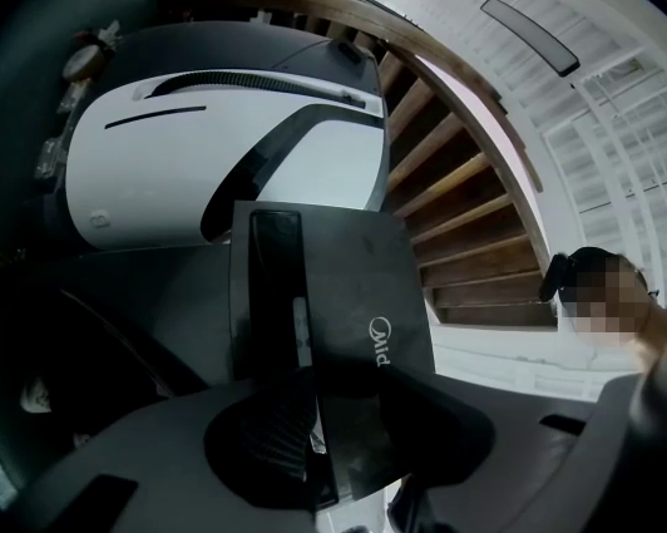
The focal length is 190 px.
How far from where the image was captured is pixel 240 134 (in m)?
0.331

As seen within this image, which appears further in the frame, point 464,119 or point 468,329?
point 468,329

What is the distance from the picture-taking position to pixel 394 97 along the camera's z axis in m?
1.104

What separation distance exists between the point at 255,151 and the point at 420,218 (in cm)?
163.1

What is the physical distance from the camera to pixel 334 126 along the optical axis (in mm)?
418

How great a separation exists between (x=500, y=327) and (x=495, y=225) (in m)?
1.033

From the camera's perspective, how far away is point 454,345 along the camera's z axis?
1.756 meters

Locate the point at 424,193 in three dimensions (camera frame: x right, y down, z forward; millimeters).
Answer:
(719, -589, 1371)

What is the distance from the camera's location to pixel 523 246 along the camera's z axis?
1008mm

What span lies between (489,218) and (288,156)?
4.862ft

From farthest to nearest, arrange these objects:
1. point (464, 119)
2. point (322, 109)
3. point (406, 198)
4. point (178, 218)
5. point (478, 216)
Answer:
point (406, 198) → point (478, 216) → point (464, 119) → point (322, 109) → point (178, 218)

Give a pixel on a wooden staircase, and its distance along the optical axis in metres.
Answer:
(475, 208), 1.100 metres

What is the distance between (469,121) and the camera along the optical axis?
0.792 meters

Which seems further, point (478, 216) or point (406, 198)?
point (406, 198)

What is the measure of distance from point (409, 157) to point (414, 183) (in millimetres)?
258

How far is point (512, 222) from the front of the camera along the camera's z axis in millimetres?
981

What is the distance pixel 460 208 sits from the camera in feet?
4.017

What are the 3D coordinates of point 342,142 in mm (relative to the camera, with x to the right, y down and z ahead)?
(20, -315, 434)
